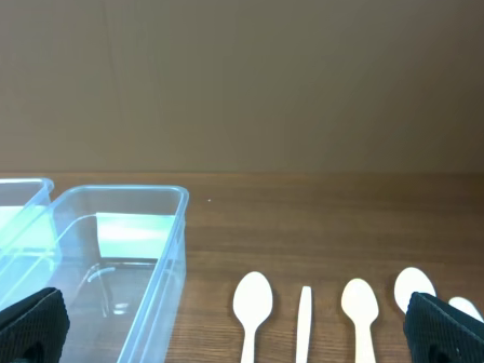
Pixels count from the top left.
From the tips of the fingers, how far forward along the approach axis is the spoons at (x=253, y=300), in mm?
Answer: About 186 mm along the axis.
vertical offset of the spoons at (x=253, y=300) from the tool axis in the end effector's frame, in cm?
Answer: The gripper should go 17.5 cm down.
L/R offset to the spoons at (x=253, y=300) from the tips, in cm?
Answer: Just about 1.6 cm right.
